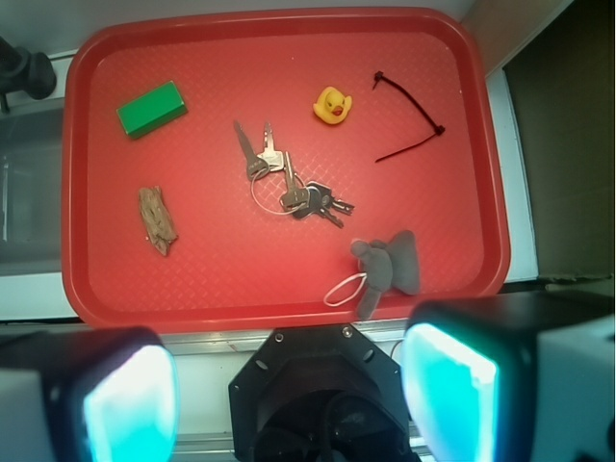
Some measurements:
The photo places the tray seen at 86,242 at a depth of 0.279 m.
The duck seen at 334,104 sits 0.291 m from the camera.
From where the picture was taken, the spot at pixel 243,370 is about 0.271 m away.
